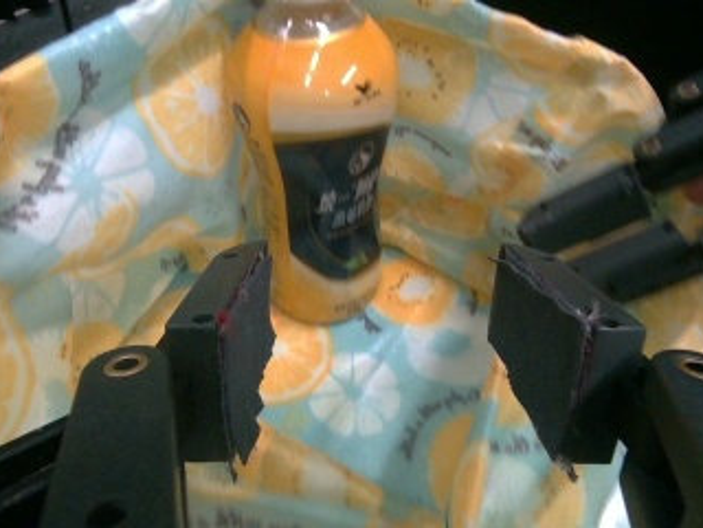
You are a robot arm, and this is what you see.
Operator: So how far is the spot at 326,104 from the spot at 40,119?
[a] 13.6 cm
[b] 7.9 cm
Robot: b
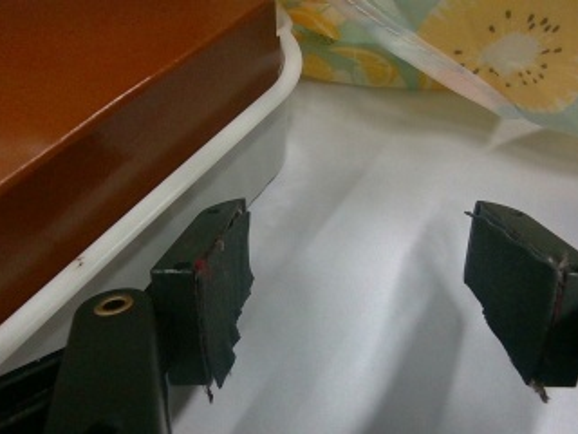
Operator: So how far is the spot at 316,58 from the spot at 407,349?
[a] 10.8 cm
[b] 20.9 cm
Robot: a
